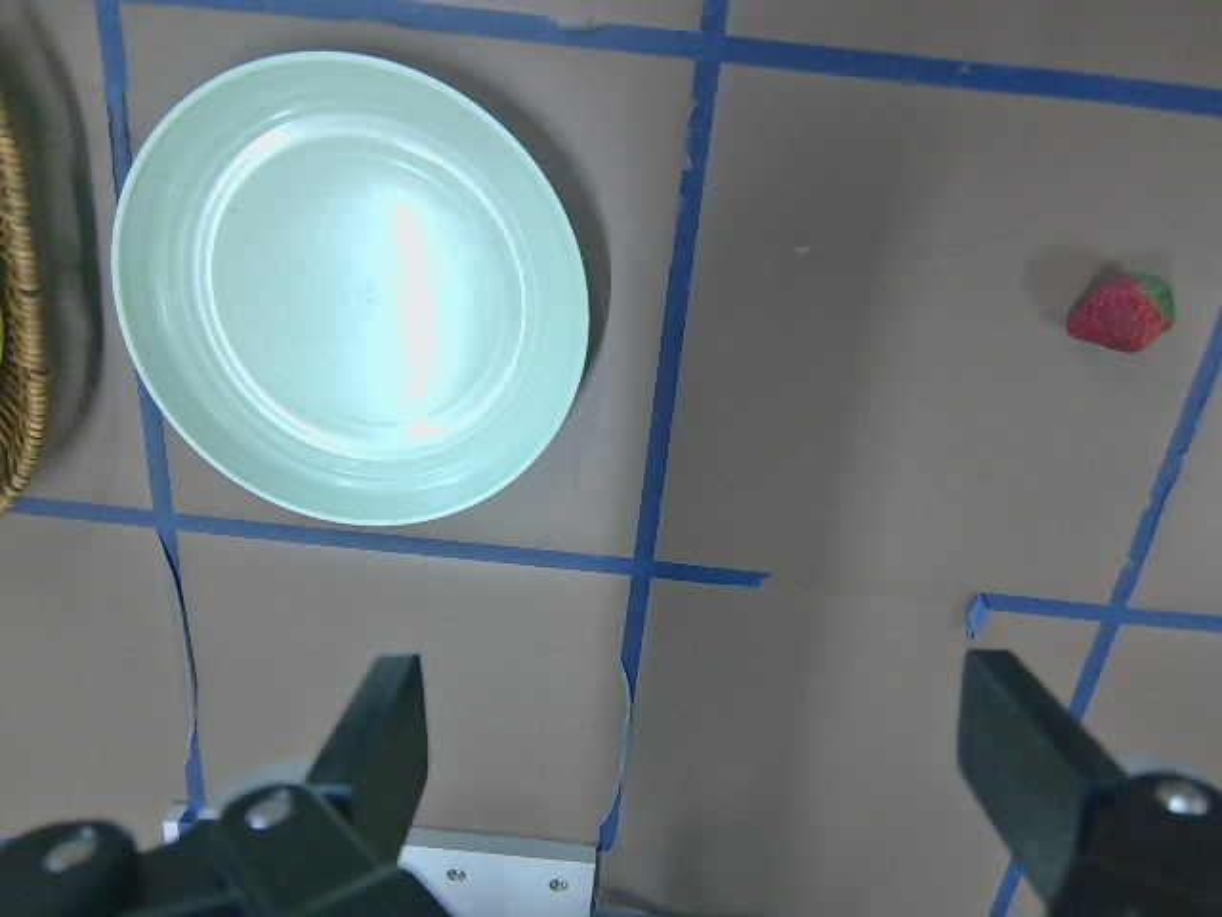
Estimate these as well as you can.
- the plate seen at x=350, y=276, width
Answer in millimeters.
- 195 millimeters wide.
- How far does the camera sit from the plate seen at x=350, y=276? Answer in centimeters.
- Its depth is about 38.0 centimeters.
